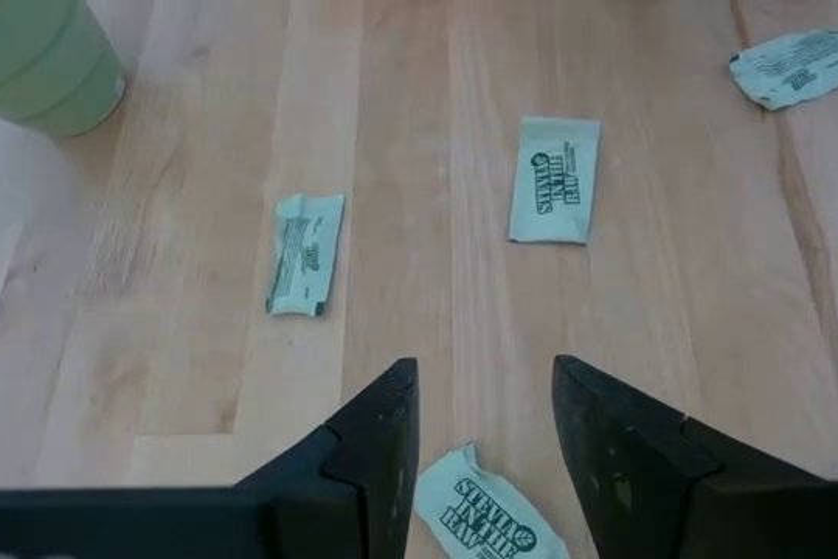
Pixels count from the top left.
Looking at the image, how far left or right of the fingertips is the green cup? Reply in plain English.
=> Compared with the fingertips, the green cup sits off to the side by 20.3 centimeters left.
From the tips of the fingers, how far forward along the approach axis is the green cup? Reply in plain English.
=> Projected onto the approach axis, the distance from the fingertips to the green cup comes to 15.8 centimeters.
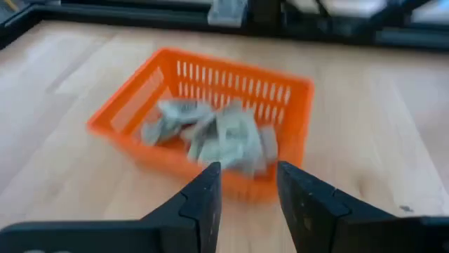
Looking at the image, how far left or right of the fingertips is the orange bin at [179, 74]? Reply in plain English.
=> Compared with the fingertips, the orange bin sits off to the side by 5.8 centimeters left.
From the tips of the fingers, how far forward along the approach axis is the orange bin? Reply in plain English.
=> Projected onto the approach axis, the distance from the fingertips to the orange bin comes to 14.1 centimeters.
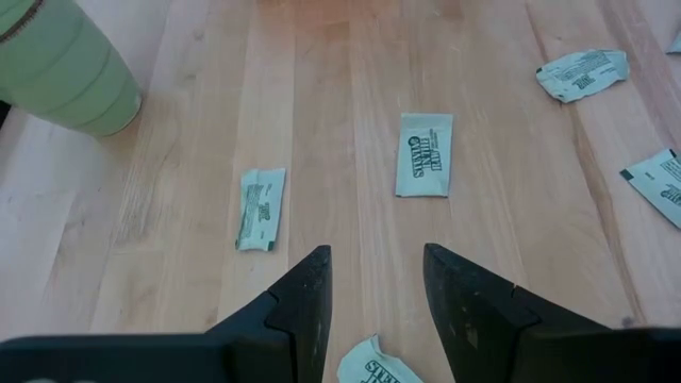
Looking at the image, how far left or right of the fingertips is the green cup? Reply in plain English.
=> Compared with the fingertips, the green cup sits off to the side by 20.4 centimeters left.
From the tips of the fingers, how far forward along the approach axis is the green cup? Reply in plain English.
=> Projected onto the approach axis, the distance from the fingertips to the green cup comes to 15.4 centimeters.
